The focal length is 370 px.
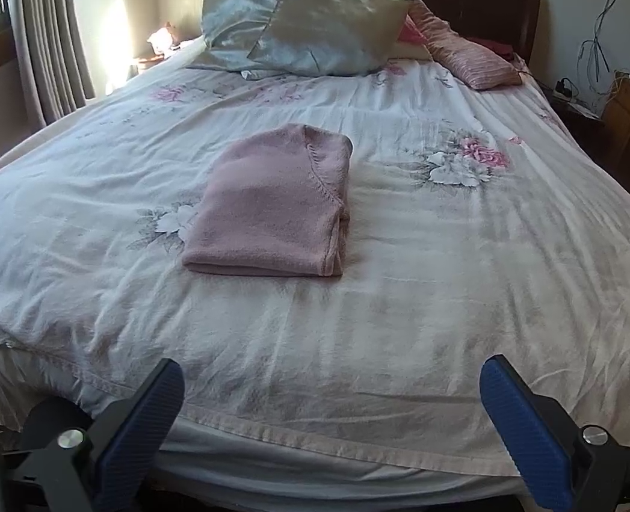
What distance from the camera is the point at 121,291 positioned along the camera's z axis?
0.455m

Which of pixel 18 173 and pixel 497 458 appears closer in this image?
pixel 497 458

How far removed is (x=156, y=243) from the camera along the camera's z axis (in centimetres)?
52.0

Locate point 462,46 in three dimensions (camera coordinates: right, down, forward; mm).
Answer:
(598, -864, 1257)

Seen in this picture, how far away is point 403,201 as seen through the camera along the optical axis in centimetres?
61.0

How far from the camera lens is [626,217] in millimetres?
621

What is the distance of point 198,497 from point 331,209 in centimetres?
49.4

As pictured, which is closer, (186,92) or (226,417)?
(226,417)

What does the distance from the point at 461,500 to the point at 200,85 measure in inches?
45.92

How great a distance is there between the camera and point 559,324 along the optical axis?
43.4cm

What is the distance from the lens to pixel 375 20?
40.92 inches

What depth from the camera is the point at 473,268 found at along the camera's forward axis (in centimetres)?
50.5

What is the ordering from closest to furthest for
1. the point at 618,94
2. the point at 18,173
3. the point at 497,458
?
the point at 497,458
the point at 18,173
the point at 618,94

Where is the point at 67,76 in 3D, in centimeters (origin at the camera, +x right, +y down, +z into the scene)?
(-106.4, -75.4, 117.2)

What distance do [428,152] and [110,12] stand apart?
1.875m

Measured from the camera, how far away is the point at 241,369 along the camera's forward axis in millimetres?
402

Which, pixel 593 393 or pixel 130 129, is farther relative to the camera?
pixel 130 129

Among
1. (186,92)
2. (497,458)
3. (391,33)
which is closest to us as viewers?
(497,458)

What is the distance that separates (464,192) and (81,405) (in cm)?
73.2

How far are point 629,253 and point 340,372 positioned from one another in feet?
2.052

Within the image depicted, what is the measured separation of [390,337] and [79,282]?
434 millimetres

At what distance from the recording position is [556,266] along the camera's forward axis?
1.685 feet

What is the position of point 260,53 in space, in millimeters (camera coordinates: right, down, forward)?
(-179, -648, 1049)
